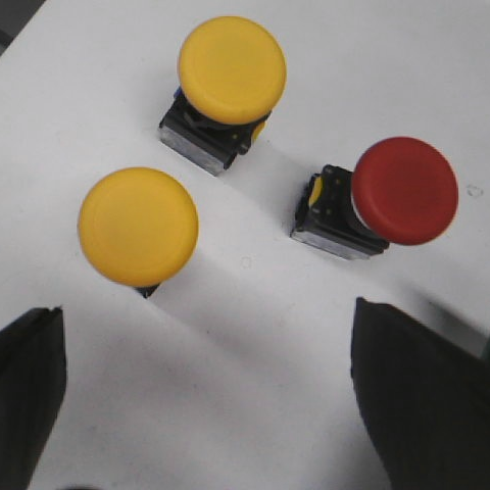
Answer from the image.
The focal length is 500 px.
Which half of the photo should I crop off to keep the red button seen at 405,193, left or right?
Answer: left
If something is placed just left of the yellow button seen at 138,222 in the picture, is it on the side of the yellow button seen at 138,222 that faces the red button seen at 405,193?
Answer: no
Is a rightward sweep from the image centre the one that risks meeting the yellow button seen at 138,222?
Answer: no
